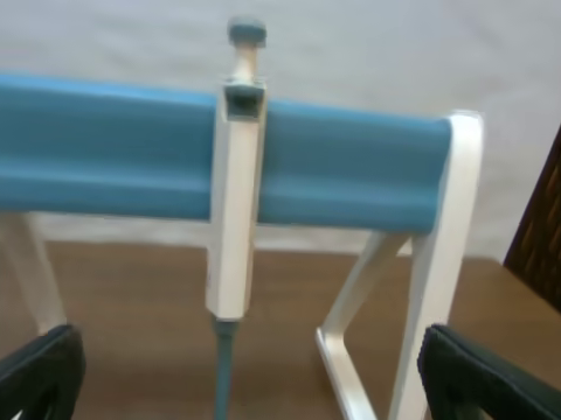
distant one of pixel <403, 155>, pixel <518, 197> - pixel <518, 197>
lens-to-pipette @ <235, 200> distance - 0.21 m
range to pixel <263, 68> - 0.47 m
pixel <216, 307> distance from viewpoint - 0.21 m
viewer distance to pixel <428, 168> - 0.24 m
